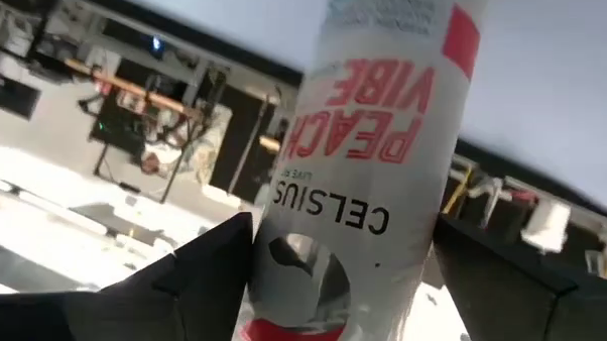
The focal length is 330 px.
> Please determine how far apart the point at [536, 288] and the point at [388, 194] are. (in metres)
I get 0.041 metres.
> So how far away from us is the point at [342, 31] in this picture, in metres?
0.103 metres from the camera.
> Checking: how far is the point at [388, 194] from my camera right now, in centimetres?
Approximately 9.2 centimetres.
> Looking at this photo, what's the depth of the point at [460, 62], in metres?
The camera is 0.099 metres from the point at [460, 62].
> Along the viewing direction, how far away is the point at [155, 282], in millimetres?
Depth: 62 millimetres.
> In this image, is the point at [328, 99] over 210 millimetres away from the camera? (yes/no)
No
